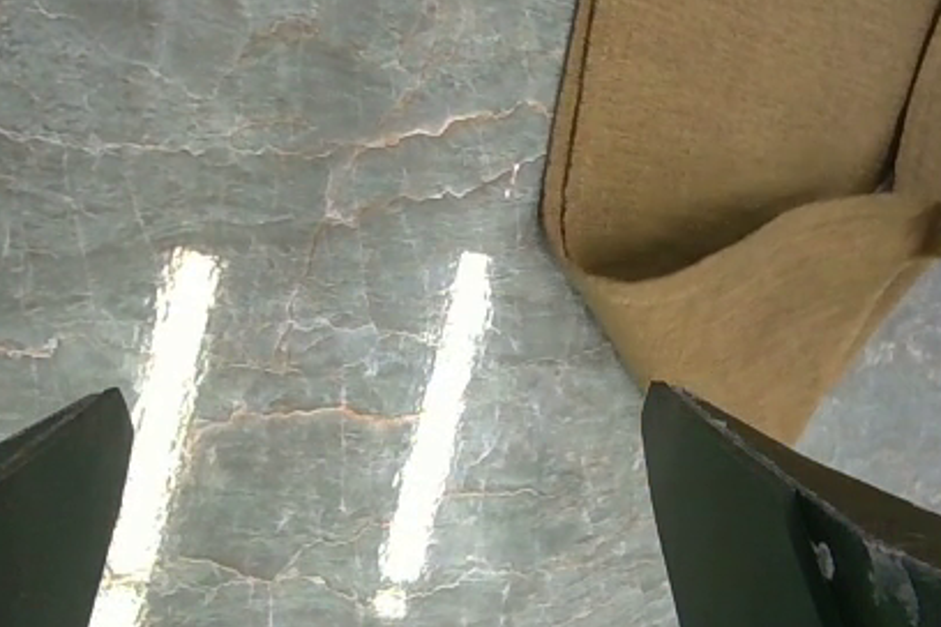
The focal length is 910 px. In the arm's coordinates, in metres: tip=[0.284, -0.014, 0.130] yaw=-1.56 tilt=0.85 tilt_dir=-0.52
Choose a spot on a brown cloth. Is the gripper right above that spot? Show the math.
Brown cloth: at (824, 42)
Where the gripper would land: (170, 297)
Gap right in the image ≈ 0.277 m
Gap up in the image ≈ 0.083 m
Image right, in the arm's axes = (cos(yaw), sin(yaw)) = (cos(-1.56), sin(-1.56)) = (0.011, -1.000)
Image up, in the arm's axes = (-sin(yaw), cos(yaw)) = (1.000, 0.011)
Move = gap right × image right + gap up × image up = 0.277 × (0.011, -1.000) + 0.083 × (1.000, 0.011) = (0.086, -0.276) m
Target = tip + move = (0.284, -0.014) + (0.086, -0.276) = (0.370, -0.290) m
Distance to move = √(0.086² + (-0.276)²) = 0.289 m
Lined up (within 0.02 m)? 0.289 ≥ 0.02, so no
